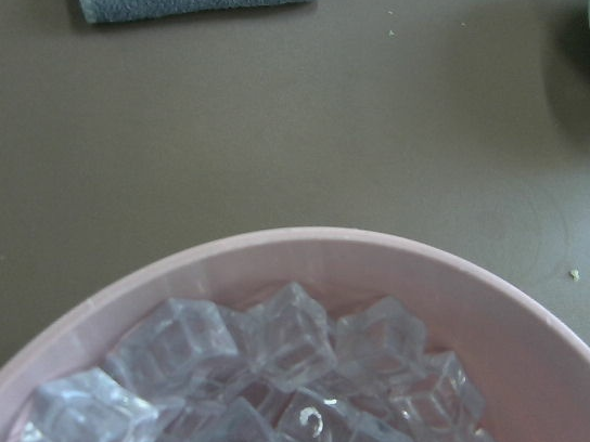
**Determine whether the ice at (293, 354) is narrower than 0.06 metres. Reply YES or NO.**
YES

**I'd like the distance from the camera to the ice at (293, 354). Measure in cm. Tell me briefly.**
The distance between the lens and the ice at (293, 354) is 15.1 centimetres.

